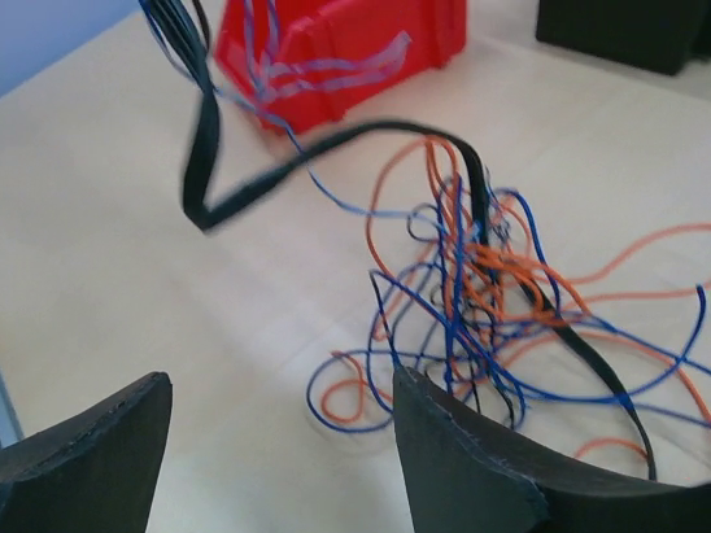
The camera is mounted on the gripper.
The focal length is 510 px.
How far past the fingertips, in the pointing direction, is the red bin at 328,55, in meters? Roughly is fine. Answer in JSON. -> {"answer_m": 0.26}
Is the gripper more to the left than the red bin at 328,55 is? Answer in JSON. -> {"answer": true}
